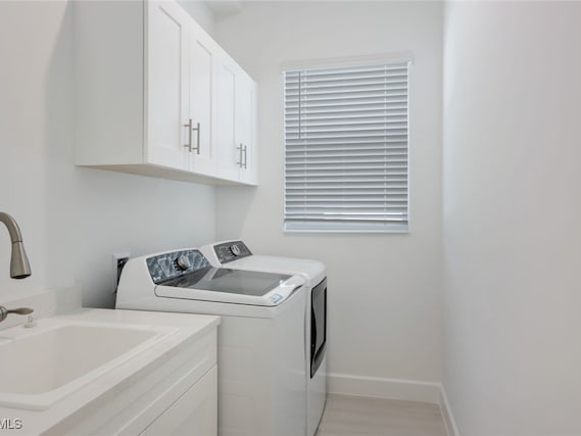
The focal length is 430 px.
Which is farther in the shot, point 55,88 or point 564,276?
point 55,88

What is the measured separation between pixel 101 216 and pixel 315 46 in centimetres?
187

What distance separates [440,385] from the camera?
8.94 ft

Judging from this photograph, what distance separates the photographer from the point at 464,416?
196 centimetres

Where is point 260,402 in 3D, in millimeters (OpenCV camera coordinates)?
(-112, 695, 1597)

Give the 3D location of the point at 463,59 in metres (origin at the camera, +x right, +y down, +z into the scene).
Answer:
(0.80, -0.73, 1.99)

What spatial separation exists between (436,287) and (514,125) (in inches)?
67.0

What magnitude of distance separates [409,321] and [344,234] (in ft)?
2.29

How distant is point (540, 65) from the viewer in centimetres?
103

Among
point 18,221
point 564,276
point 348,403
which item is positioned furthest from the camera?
point 348,403

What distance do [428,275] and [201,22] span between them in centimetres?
222

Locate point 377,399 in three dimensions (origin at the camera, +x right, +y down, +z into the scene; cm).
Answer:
(56, 118, 279)

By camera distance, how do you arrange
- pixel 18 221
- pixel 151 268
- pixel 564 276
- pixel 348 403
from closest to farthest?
1. pixel 564 276
2. pixel 18 221
3. pixel 151 268
4. pixel 348 403

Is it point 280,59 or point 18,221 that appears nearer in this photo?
point 18,221

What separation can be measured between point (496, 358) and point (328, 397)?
1.64 m

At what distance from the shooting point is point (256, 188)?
2996 mm

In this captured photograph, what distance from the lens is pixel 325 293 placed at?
2574mm

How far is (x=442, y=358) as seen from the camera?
2.71m

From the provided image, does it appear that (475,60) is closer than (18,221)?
No

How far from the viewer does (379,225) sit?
9.35ft

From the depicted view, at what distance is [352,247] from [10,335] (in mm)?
2029

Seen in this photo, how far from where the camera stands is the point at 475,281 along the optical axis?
68.4 inches

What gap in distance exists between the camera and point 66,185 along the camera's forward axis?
5.37 feet
